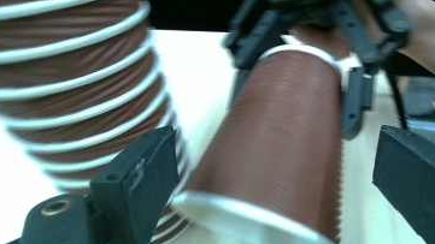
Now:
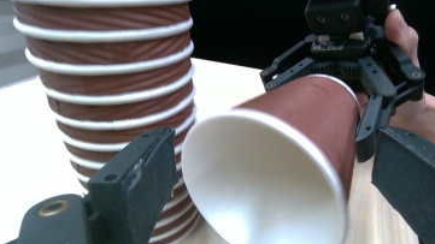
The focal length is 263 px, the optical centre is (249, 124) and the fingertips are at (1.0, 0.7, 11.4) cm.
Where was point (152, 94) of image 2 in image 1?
[116, 102]
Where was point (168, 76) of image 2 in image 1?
[130, 79]
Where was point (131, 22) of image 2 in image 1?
[68, 28]
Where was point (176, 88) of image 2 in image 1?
[143, 89]
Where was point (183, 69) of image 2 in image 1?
[146, 66]
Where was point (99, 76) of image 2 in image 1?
[47, 97]
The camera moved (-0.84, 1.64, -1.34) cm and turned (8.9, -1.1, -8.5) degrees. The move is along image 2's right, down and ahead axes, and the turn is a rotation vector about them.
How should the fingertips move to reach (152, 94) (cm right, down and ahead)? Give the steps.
In image 1: (116, 102)
Lens distortion: small
Without the rotation = (116, 102) rotated by (-8.9, 1.1, 8.5) degrees = (125, 124)
Parallax in y = 124 - 94 = 30 px
Pixels from centre = 124 - 124 = 0 px
Depth = (focal length * move down - pixels from centre * move ahead) / parallax = (263 * 1.64 - 0 * (-1.34)) / 30 = (431.32 - 0) / 30 = 431.32 / 30 = 14.4 cm
Right of the camera = (x - centre x) * depth / focal length = (152 - 249) * 14.4 / 263 = -5.3 cm
Down from the camera = (y - centre y) * depth / focal length = (94 - 124) * 14.4 / 263 = -1.6 cm
From the fingertips = (right, down, depth) - fingertips = (-5.3, -1.6, 14.4) - (1.0, 0.7, 11.4) = (-6.3, -2.3, 3.0) cm
Is that point where the fingertips would close? no
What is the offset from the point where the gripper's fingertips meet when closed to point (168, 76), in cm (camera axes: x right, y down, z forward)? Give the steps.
In image 1: (130, 79)
Lens distortion: small
Without the rotation = (130, 79) rotated by (-8.9, 1.1, 8.5) degrees = (143, 104)
Parallax in y = 104 - 76 = 28 px
Pixels from centre = 104 - 124 = -20 px
Depth = (focal length * move down - pixels from centre * move ahead) / parallax = (263 * 1.64 - (-20) * (-1.34)) / 28 = (431.32 - 26.8) / 28 = 404.52 / 28 = 14.4 cm
Right of the camera = (x - centre x) * depth / focal length = (168 - 249) * 14.4 / 263 = -4.4 cm
Down from the camera = (y - centre y) * depth / focal length = (76 - 124) * 14.4 / 263 = -2.6 cm
From the fingertips = (right, down, depth) - fingertips = (-4.4, -2.6, 14.4) - (1.0, 0.7, 11.4) = (-5.4, -3.3, 3.0) cm
Is that point where the fingertips would close? no
